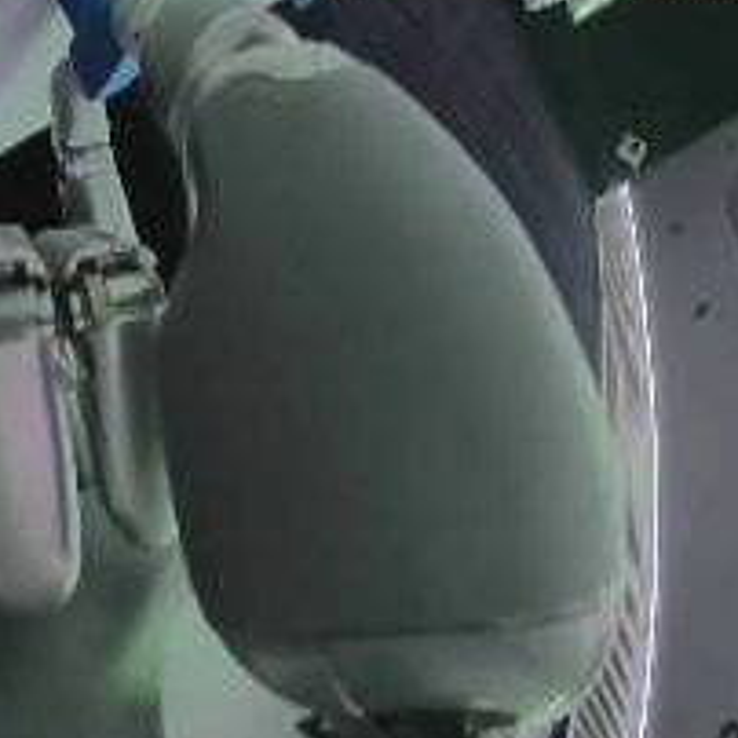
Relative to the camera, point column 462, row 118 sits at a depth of 4.8 feet.
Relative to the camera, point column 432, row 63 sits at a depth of 4.6 feet.
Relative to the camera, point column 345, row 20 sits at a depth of 3.5 feet.
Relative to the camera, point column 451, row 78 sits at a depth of 4.9 feet.
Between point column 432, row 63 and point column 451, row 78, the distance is 0.3 feet.
